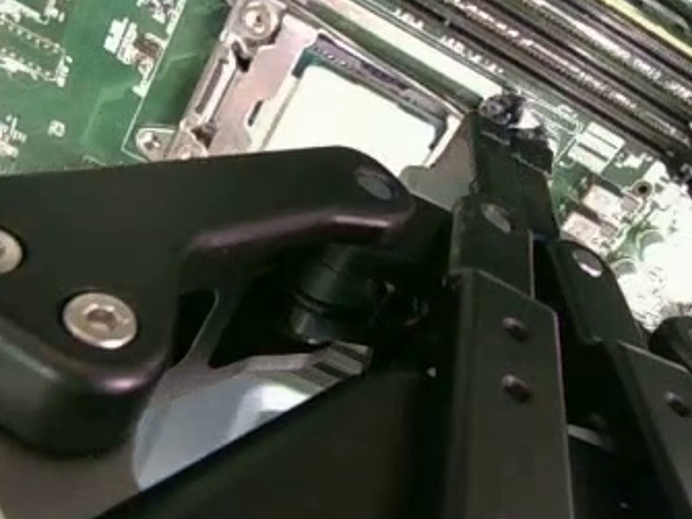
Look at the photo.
measured distance the surface at <284, 464> to the surface at <124, 269> (cm): 2.4
sensor-to-surface at <606, 170> distance (cm): 22.1
range offset the surface at <639, 346> behind the surface at <284, 464> (cm): 3.4
the surface at <399, 296>/the surface at <124, 269> closer to camera: surface at <124, 269>
more remote of the surface at <420, 389> and the surface at <319, 174>: surface at <319, 174>
